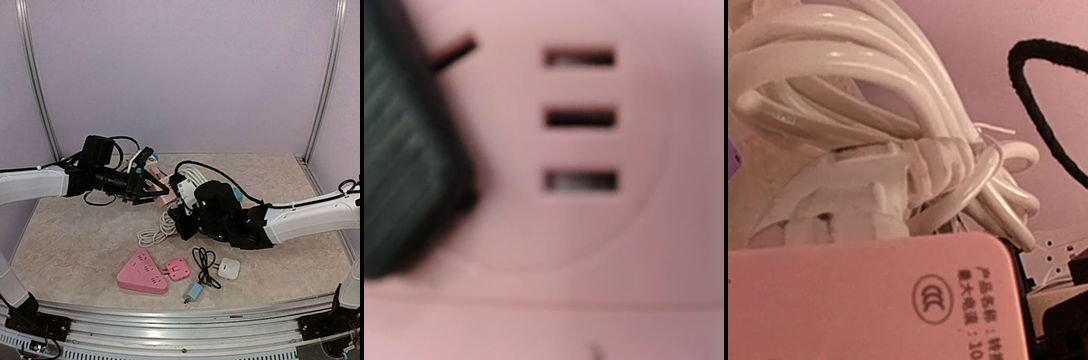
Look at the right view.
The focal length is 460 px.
(1) What's the as-the-crow-flies distance from the surface at (x=981, y=336) to the surface at (x=1057, y=178)?
[A] 33.6 cm [B] 72.2 cm
Solution: B
(2) What is the depth value of the surface at (x=1057, y=178)?
[A] 74.9 cm [B] 106.8 cm
Solution: A
(3) At what distance from the camera does the surface at (x=843, y=301) appear?
[A] 3.5 cm [B] 6.7 cm
Solution: B
(4) Give the depth of the surface at (x=826, y=341) relative to the camera.
[A] 6.5 cm [B] 10.0 cm
Solution: A
